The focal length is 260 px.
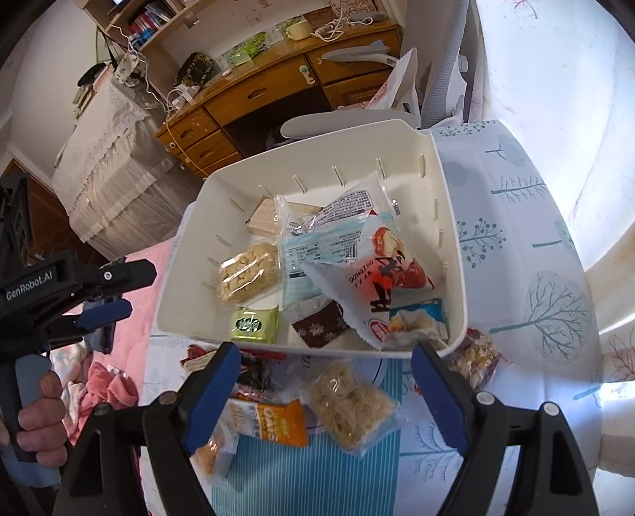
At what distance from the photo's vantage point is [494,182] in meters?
0.263

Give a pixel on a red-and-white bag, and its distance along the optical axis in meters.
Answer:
(382, 275), 0.187 meters

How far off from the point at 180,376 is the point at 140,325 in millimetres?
471

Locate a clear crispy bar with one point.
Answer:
[352, 404]

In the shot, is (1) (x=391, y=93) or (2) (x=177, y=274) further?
(1) (x=391, y=93)

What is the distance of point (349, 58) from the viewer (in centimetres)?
68.9

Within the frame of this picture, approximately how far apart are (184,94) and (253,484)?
1524 mm

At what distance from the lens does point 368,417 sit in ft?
0.595

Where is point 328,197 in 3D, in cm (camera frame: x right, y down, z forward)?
(1.6, -8.5, 35.4)

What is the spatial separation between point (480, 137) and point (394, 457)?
0.429 meters

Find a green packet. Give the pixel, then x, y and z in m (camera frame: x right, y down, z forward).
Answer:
(254, 324), at (-0.074, 0.077, 0.286)

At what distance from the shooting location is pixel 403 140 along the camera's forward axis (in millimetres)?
272

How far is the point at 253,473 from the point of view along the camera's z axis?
214 mm

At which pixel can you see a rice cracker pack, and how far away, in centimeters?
(249, 273), 31.0 centimeters

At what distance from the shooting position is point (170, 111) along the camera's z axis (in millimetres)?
1060

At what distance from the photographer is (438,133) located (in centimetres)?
33.6

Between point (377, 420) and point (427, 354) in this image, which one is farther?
point (377, 420)

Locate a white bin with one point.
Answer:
[451, 254]

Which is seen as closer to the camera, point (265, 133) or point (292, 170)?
point (292, 170)

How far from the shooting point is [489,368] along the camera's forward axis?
162 millimetres

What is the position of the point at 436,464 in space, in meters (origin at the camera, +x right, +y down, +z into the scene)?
(0.106, 0.185, 0.158)

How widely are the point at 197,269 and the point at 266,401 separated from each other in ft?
0.642
